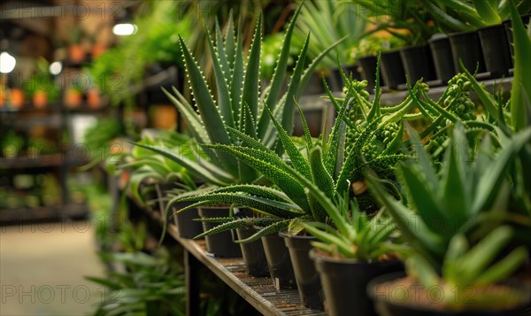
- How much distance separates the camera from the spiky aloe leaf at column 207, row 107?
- 170 cm
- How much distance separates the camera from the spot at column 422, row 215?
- 107 cm
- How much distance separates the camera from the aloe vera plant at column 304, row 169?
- 135 cm
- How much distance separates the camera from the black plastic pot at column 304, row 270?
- 126 cm
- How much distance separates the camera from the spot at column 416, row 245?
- 105 cm
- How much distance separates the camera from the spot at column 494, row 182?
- 106 cm
